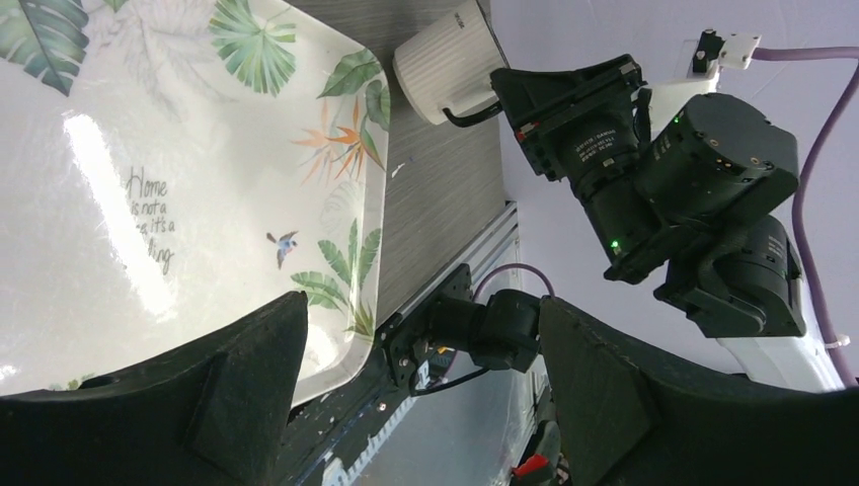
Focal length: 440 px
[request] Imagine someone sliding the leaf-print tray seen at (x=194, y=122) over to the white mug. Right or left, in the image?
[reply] right
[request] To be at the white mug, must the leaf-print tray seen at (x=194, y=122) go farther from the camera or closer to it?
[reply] farther
